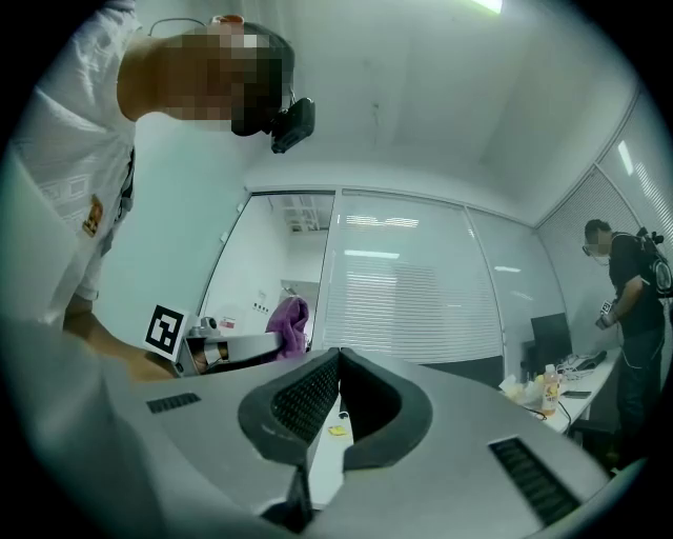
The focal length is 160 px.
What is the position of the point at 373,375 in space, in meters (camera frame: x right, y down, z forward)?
(0.019, 0.055, 0.074)

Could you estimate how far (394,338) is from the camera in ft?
2.71

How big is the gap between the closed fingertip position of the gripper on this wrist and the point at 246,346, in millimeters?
134

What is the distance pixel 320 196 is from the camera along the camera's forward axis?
146.2 cm

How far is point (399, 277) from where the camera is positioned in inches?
39.48

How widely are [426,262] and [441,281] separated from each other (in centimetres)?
17.0

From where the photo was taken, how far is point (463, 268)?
40.63 inches

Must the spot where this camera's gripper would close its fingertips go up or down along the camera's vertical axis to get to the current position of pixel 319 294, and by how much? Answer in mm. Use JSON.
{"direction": "down", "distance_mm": 90}

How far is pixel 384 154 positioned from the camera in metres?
1.80

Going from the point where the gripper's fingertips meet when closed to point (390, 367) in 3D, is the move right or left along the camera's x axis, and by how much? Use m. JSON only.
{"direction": "right", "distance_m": 0.036}

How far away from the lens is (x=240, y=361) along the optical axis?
0.16 m

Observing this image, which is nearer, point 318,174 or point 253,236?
point 318,174

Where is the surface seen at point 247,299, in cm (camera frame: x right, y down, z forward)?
(-121.3, 38.8, 192.4)

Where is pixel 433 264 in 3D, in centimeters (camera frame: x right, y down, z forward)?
(69.1, -4.1, 104.9)

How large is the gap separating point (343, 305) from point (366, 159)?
1779 mm

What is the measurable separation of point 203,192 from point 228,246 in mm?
792

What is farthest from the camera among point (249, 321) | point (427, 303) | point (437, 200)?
point (249, 321)

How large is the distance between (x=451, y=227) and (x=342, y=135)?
1.95 meters

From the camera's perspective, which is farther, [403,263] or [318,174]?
[318,174]

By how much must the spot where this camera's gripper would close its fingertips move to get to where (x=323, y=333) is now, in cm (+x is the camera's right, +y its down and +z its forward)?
(-7.8, 29.5, 73.3)

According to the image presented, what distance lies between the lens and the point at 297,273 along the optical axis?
305.8 centimetres

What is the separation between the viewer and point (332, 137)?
1.91 metres

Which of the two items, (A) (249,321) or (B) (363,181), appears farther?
(A) (249,321)

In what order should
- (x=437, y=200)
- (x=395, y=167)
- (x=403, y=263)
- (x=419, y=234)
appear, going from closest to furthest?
(x=403, y=263) < (x=419, y=234) < (x=437, y=200) < (x=395, y=167)

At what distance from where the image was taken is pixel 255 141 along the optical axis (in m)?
1.71

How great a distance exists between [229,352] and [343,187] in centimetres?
152.6

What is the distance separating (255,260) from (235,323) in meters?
0.92
